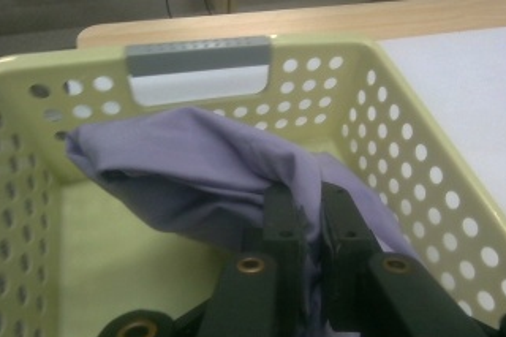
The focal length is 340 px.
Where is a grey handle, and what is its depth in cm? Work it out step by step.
Location: (195, 56)
Endpoints: (127, 61), (268, 50)
Size in pixels = sqrt((268 - 127)^2 + (61 - 50)^2) = 141 px
Actual size: about 7.6 cm
Distance = focal length * actual size / size in pixels = 340 * 7.6 / 141 = 18.3 cm
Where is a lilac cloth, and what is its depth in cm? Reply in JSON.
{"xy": [190, 165], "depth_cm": 10.8}
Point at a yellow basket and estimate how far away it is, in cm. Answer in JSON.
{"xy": [52, 261], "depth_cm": 18.4}
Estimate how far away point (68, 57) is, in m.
0.168
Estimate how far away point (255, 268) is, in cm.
7.0
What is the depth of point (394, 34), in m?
0.404
